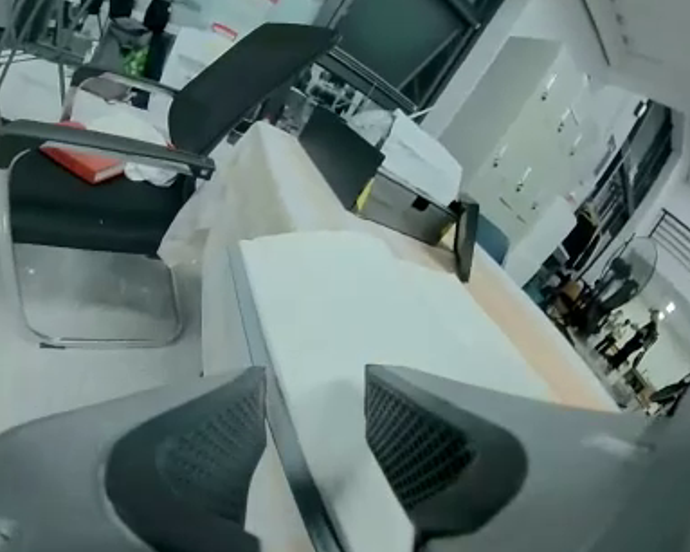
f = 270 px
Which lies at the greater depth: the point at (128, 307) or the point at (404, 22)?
the point at (404, 22)
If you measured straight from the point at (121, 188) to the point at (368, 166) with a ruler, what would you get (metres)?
approximately 0.604m
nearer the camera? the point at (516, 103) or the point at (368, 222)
the point at (368, 222)
